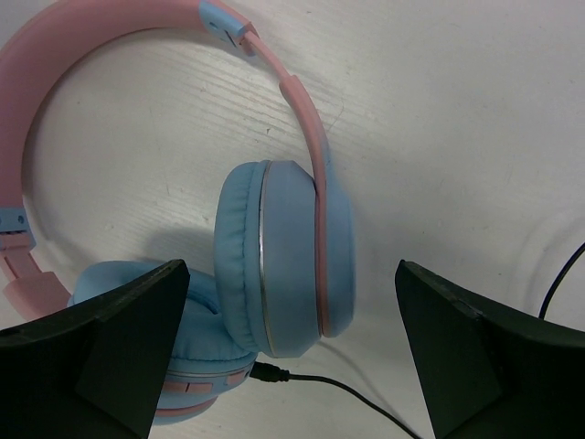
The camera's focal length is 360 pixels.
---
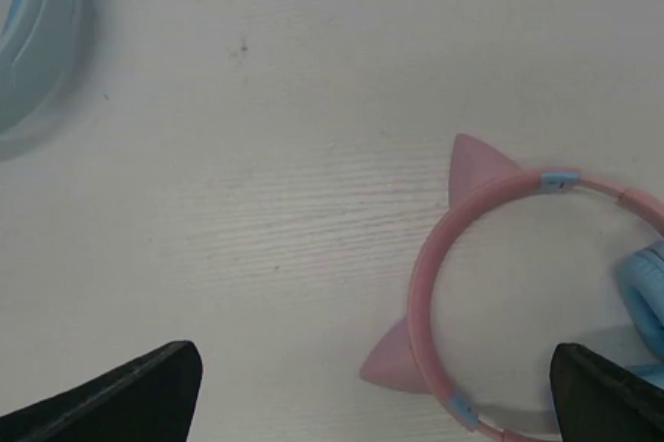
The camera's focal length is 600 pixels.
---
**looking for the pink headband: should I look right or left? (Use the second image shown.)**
right

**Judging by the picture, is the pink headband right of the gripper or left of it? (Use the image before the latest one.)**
left

